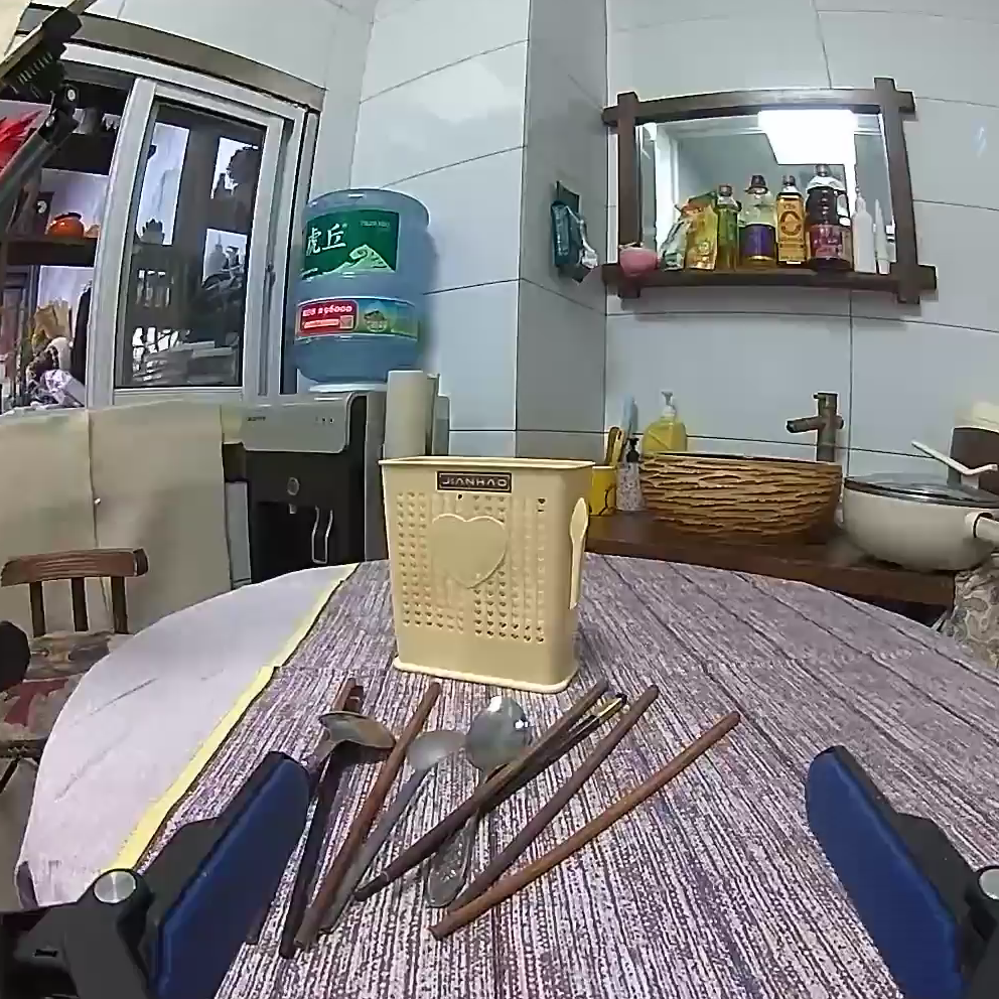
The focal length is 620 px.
Input: If only the left half of the picture were kept, would the part of the pot seen at (917, 523) be cropped out?
[A] no [B] yes
Output: [B]
Input: The pot seen at (917, 523) would fall on which page of a book spread, right or left, if the image is printed as-is?
[A] left [B] right
Output: [B]
